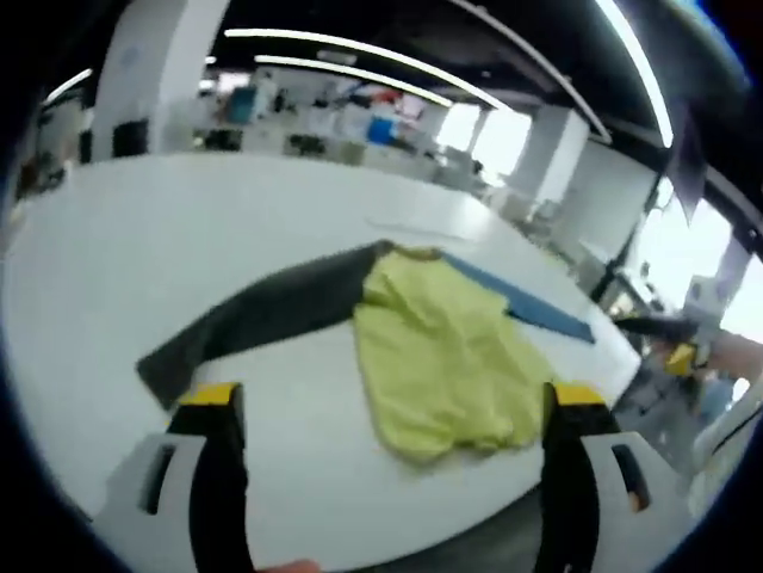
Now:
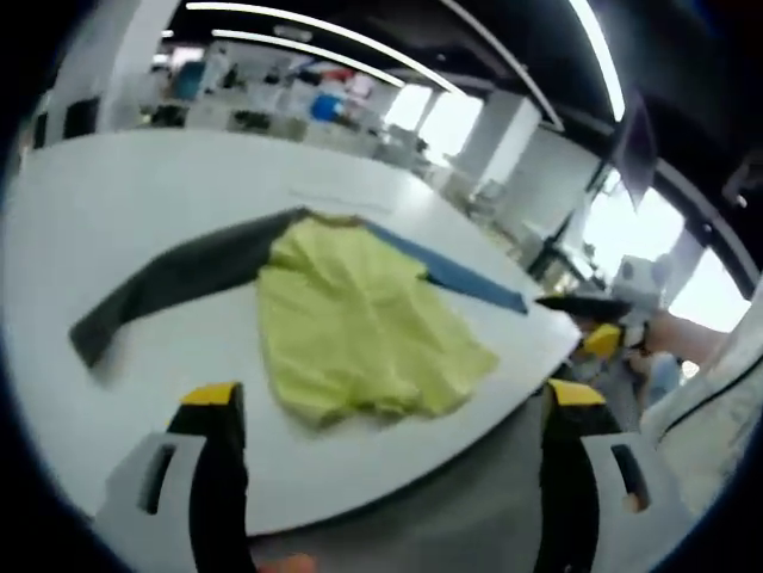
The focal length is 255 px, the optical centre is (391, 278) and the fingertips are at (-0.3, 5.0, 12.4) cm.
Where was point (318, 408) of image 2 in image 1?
[429, 451]
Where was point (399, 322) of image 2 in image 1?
[492, 360]
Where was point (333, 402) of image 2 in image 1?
[442, 445]
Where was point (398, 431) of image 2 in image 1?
[490, 465]
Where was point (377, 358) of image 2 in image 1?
[476, 397]
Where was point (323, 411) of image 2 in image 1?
[434, 453]
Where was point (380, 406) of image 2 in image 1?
[480, 444]
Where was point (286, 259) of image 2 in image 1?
[379, 297]
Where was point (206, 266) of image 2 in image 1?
[298, 304]
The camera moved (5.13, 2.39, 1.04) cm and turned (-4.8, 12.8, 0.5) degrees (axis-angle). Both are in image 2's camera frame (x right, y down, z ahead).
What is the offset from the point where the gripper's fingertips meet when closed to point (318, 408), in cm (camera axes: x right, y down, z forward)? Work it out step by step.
Match in image 1: (429, 451)
Lens distortion: too large to triangulate
Estimated depth ≈ 19.2 cm
Right of the camera ≈ -6.3 cm
Down from the camera ≈ 11.1 cm
Offset = (right, down, depth) − fingertips = (-6.3, 11.1, 19.2) − (-0.3, 5.0, 12.4) = (-6.0, 6.1, 6.8) cm
Between the fingers? no
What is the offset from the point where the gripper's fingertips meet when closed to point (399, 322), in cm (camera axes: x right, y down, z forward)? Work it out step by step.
Match in image 1: (492, 360)
Lens distortion: too large to triangulate
Estimated depth ≈ 33.4 cm
Right of the camera = (x − centre x) × depth / focal length = (399 − 391) × 33.4 / 255 = 1.0 cm
Down from the camera = (y − centre y) × depth / focal length = (322 − 278) × 33.4 / 255 = 5.8 cm
Offset = (right, down, depth) − fingertips = (1.0, 5.8, 33.4) − (-0.3, 5.0, 12.4) = (1.3, 0.8, 21.0) cm
Between the fingers? no
